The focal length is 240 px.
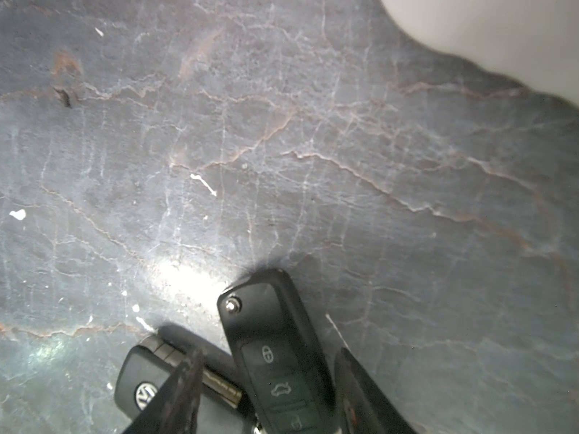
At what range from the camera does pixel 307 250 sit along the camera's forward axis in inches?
4.15

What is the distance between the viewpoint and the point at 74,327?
4.88 inches

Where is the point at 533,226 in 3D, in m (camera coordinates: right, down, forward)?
(0.087, 0.003, 0.095)

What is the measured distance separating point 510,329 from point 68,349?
0.684 feet

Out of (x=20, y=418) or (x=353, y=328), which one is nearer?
(x=353, y=328)

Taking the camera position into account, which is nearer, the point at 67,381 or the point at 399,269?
the point at 399,269

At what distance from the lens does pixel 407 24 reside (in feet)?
0.315

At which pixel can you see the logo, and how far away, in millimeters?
[142, 387], 101 millimeters

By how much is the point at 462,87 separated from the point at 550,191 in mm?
46

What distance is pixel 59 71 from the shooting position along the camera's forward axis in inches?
4.65

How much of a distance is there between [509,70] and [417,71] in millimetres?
29

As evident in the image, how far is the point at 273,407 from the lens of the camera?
0.095m

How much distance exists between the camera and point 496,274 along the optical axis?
0.319 feet

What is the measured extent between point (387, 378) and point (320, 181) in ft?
0.265

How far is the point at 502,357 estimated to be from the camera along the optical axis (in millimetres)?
98

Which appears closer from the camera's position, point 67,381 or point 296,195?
point 296,195

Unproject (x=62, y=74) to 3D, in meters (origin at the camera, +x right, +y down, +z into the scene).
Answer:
(-0.120, -0.070, 0.118)

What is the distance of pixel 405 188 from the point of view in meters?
0.099
